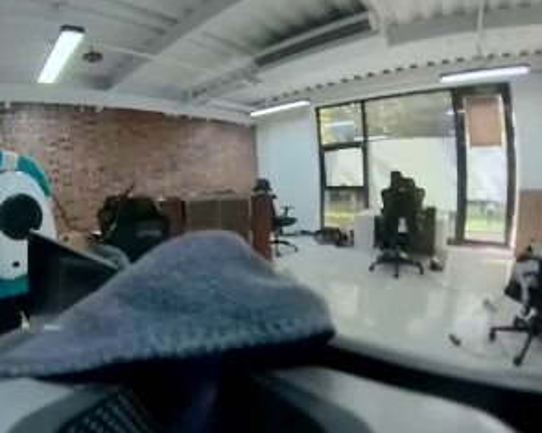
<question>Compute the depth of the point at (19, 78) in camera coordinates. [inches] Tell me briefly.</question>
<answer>Looking through the camera, the point at (19, 78) is about 90.0 in away.</answer>
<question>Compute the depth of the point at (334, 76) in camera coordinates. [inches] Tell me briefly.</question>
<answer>Looking through the camera, the point at (334, 76) is about 181.5 in away.</answer>
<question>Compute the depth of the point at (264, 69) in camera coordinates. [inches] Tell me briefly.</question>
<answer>Looking through the camera, the point at (264, 69) is about 125.9 in away.</answer>
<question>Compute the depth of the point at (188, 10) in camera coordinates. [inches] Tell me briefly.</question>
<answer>Looking through the camera, the point at (188, 10) is about 87.4 in away.</answer>
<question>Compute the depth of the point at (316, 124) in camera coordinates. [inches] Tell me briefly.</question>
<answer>Looking through the camera, the point at (316, 124) is about 218.2 in away.</answer>
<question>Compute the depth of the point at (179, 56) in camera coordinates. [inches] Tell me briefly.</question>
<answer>Looking through the camera, the point at (179, 56) is about 122.7 in away.</answer>
